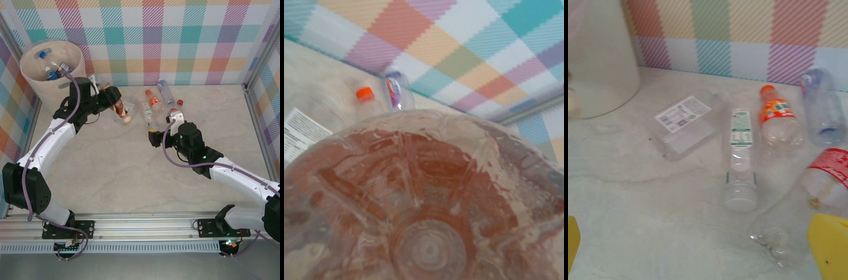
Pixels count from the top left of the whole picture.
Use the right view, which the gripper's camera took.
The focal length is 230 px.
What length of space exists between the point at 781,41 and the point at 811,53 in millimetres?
62

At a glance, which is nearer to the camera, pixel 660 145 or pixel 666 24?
pixel 660 145

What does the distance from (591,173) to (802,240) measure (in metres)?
0.35

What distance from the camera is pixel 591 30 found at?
380 mm

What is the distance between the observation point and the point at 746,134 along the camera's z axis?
34.1 centimetres

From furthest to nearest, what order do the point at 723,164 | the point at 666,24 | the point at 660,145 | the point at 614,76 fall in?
the point at 666,24 > the point at 614,76 > the point at 660,145 > the point at 723,164

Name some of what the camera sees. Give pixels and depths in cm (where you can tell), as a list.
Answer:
- white label (683,125): 37.8 cm
- green-label bottle (741,157): 32.5 cm
- crushed clear bottle (773,239)

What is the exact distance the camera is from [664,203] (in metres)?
0.34

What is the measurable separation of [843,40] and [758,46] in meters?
0.15

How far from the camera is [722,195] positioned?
343mm

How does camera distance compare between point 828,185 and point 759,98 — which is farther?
point 759,98

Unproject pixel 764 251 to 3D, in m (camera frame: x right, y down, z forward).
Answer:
(0.069, 0.137, 0.286)

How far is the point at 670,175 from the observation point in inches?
14.77

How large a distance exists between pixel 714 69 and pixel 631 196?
376 millimetres

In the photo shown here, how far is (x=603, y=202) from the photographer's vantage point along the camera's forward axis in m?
0.35

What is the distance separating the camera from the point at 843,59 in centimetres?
45.4

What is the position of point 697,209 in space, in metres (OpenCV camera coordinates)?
(-0.016, 0.101, 0.330)

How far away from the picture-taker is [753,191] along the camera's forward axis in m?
0.30
